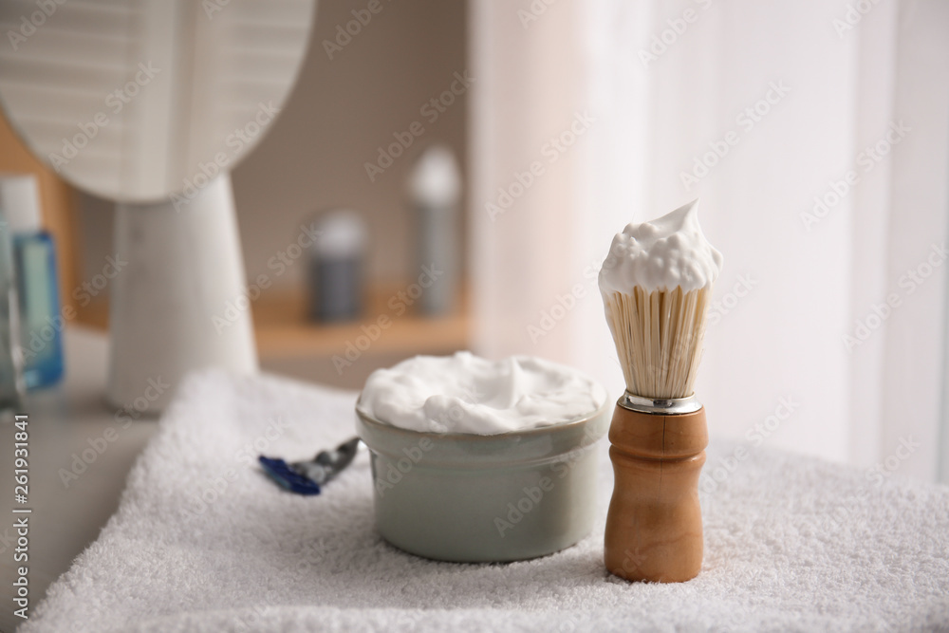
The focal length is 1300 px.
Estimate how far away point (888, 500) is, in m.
0.50
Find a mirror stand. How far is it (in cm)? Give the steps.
Location: (176, 297)
Endpoints: (154, 411), (218, 176)
Apparent span = √((218 - 154)² + (411 - 176)²) = 244 px
Physical span ≈ 12.4 cm
Distance = focal length · physical span / apparent span = 1300 · 12.4 / 244 = 66.1 cm
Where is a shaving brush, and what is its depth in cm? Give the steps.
Location: (657, 394)
Endpoints: (654, 579), (662, 217)
Apparent span = √((662 - 654)² + (579 - 217)²) = 362 px
Physical span ≈ 12.5 cm
Distance = focal length · physical span / apparent span = 1300 · 12.5 / 362 = 44.9 cm
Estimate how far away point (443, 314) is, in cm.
126.8
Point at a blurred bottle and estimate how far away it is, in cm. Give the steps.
Location: (437, 225)
Endpoints: (435, 145), (440, 314)
Apparent span = √((440 - 435)² + (314 - 145)²) = 169 px
Physical span ≈ 15.8 cm
Distance = focal length · physical span / apparent span = 1300 · 15.8 / 169 = 121.5 cm
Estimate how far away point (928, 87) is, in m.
0.60
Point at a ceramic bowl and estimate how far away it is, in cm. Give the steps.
Location: (485, 488)
Endpoints: (375, 492), (595, 486)
Apparent span = √((595 - 375)² + (492 - 486)²) = 220 px
Physical span ≈ 8.0 cm
Distance = focal length · physical span / apparent span = 1300 · 8.0 / 220 = 47.3 cm
